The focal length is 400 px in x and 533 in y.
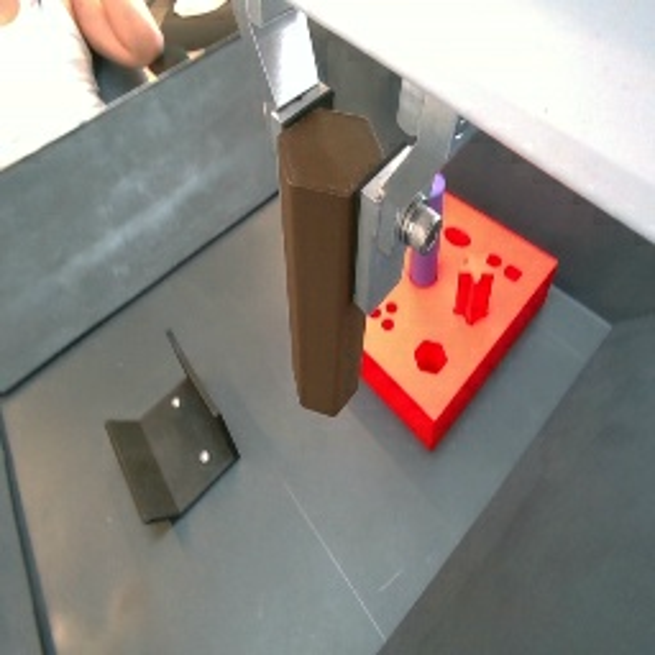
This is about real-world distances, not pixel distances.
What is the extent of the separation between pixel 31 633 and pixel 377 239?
461 millimetres

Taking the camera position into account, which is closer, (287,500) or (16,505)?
(287,500)

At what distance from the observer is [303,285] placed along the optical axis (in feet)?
0.444

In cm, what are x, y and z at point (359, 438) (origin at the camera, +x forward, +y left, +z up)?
(44.9, -4.4, -9.4)

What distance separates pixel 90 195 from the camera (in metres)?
0.597

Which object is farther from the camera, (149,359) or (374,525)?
(149,359)

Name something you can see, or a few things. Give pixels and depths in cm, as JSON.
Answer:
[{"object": "red board", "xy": [479, 341], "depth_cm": 43.1}]

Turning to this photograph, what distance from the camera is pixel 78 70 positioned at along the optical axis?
40.87 inches

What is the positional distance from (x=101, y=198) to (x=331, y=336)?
585 mm

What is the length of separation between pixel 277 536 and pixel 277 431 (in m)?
0.092

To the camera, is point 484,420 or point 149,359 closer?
point 484,420

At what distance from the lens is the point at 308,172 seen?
111 mm

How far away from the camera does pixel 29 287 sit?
1.849 ft

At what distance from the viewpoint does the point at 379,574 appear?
37.7 centimetres

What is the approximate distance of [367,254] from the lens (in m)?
0.118

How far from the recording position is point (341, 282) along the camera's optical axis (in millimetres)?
131

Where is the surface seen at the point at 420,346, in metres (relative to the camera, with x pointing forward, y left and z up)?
(0.445, -0.112, -0.016)

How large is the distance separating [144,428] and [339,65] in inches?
21.08
